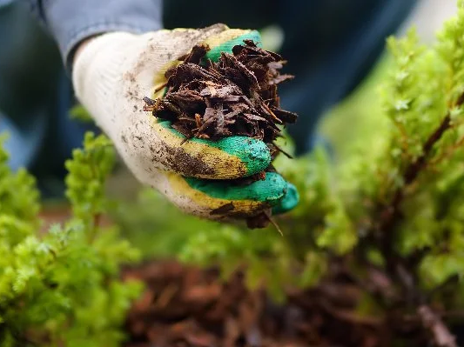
**Question:** Which is closer: the dirty work glove at (x=158, y=143), the spot at pixel (x=423, y=205)?
**Answer:** The dirty work glove at (x=158, y=143) is closer.

**Question:** Which is closer: the spot at pixel (x=181, y=147), the spot at pixel (x=89, y=196)?
**Answer:** The spot at pixel (x=181, y=147) is closer.

**Question:** What distance separates the spot at pixel (x=91, y=23) from the camera? Give it in centimeters.
**Answer:** 64.3 cm from the camera.

**Question:** Measure the glove cuff at (x=104, y=70) to the dirty work glove at (x=158, y=143), straight line. Give it in centimeters.
**Answer:** About 9.7 cm apart.

**Question:** Please tell me the depth of the glove cuff at (x=104, y=70) as seen from the camera. Give it in centimeters.
**Answer:** Approximately 58.6 cm.

